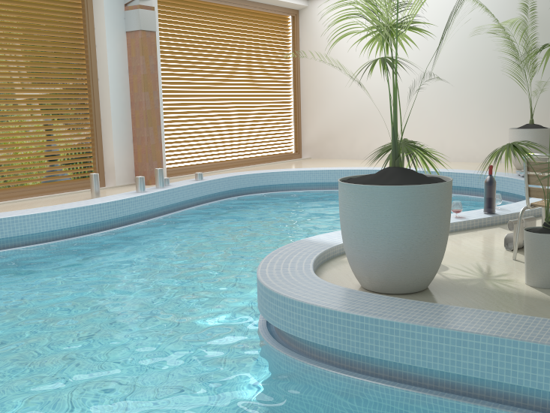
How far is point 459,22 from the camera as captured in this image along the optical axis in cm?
1180

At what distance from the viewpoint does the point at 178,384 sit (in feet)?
10.7

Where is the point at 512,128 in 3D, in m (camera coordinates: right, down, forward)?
(3.82, -1.25, 10.73)

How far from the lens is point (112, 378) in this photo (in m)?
3.36

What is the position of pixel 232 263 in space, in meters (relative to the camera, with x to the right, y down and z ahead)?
(-0.37, 0.50, 5.82)

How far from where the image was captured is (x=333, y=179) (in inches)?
417

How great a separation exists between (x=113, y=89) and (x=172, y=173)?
1.89m

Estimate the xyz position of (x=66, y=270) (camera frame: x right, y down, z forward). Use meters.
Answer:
(-1.79, 0.55, 5.70)

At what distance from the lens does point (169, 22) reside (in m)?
11.0

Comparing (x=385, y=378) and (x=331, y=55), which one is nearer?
(x=385, y=378)

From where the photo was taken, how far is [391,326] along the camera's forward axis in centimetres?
312

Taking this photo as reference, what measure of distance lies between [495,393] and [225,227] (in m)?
4.90

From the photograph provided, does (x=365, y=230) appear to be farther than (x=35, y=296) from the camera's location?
No

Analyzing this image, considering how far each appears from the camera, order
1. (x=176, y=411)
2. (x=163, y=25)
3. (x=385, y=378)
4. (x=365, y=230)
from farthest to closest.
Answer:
(x=163, y=25) → (x=365, y=230) → (x=385, y=378) → (x=176, y=411)

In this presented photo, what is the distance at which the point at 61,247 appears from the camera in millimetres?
6703

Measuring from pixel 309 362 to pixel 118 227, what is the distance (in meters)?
4.69

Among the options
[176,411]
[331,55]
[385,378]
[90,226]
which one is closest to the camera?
[176,411]

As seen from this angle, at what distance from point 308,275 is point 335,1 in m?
10.2

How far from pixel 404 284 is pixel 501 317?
2.38 feet

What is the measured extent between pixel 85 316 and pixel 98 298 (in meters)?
0.42

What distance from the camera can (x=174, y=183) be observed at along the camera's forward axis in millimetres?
9149

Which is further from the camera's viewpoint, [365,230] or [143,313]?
[143,313]

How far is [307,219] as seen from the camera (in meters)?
7.95
